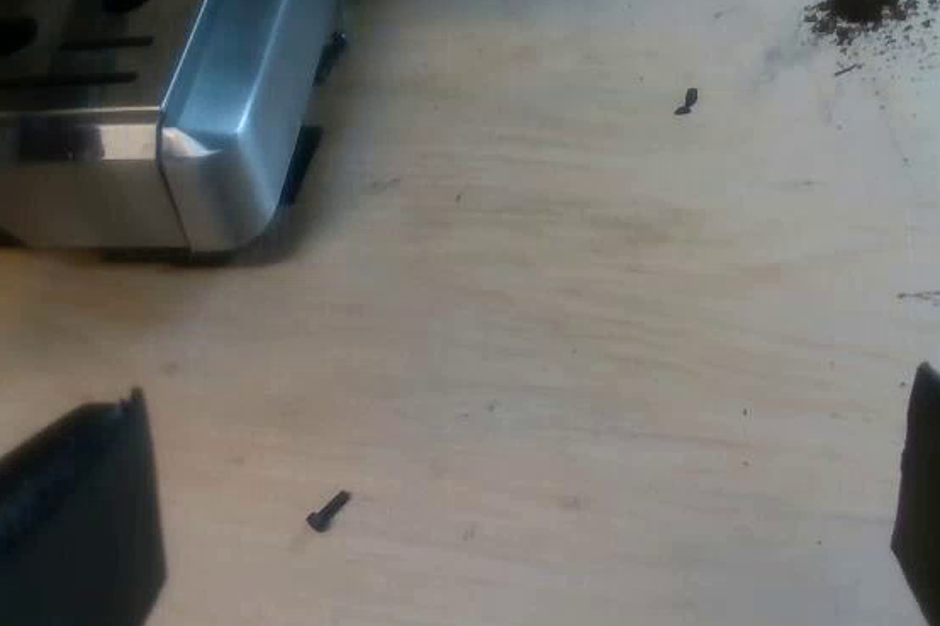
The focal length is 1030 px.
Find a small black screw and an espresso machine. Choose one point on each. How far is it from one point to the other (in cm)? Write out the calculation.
Small black screw: at (326, 511), depth ≈ 30.2 cm
Espresso machine: at (221, 117), depth ≈ 32.1 cm
Gap in the image plane ≈ 12.2 cm
Depth gap = 32.1 − 30.2 = 1.9 cm
Distance = √(gap in the image plane² + depth gap²) = √(12.2² + 1.9²) = 12.3 cm
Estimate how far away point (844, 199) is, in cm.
33.8
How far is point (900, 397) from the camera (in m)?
0.29
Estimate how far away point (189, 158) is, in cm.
31.5
